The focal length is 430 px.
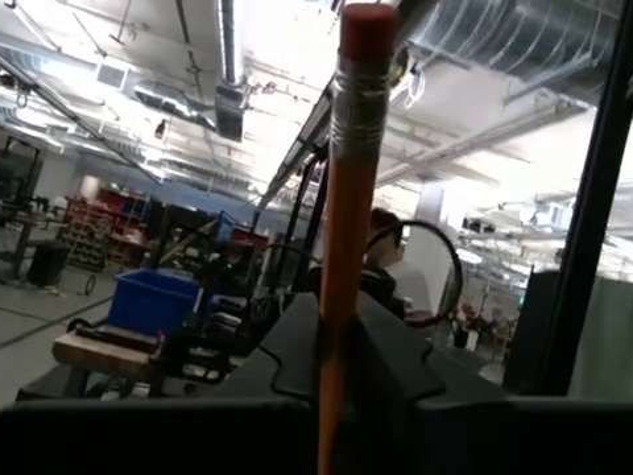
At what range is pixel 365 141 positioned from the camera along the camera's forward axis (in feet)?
0.237

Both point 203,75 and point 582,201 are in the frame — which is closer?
point 582,201

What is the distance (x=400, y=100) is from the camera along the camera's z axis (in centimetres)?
427.2

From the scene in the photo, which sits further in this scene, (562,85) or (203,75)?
(203,75)

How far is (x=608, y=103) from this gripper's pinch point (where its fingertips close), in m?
0.667

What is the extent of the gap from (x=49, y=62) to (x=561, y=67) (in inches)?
197.20

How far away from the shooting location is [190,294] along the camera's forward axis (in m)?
1.846

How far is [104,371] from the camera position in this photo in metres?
1.406

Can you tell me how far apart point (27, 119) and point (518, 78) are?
5.560m

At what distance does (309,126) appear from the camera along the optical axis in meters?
3.305

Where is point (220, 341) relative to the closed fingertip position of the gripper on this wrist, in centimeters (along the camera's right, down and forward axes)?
(-39.6, 40.1, 161.2)

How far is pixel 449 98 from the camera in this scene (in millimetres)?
4011

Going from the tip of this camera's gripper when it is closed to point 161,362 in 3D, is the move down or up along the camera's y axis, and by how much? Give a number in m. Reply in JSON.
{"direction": "down", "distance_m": 0.413}

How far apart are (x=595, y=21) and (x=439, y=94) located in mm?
1683

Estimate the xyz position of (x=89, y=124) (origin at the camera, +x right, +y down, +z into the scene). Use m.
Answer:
(-2.894, -1.433, 5.308)

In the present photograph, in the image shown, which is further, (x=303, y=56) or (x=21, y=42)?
(x=21, y=42)

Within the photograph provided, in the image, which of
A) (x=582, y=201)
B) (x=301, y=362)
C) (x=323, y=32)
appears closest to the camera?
(x=301, y=362)

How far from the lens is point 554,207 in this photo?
4992 millimetres

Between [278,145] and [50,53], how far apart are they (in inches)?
108.60

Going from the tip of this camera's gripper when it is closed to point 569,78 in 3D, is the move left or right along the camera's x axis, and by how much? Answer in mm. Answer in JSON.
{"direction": "right", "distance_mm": 1485}

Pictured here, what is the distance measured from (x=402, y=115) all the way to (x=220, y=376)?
12.357 feet

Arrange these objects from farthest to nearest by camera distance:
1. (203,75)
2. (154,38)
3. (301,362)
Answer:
(203,75), (154,38), (301,362)

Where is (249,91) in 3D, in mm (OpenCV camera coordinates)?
(-701, -1525, 4458)

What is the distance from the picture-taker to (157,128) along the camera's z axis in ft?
17.344

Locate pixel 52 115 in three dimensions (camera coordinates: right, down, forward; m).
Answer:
(-3.366, -1.552, 5.285)

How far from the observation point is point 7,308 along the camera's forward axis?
4.025 m

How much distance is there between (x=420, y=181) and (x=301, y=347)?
5.670 metres
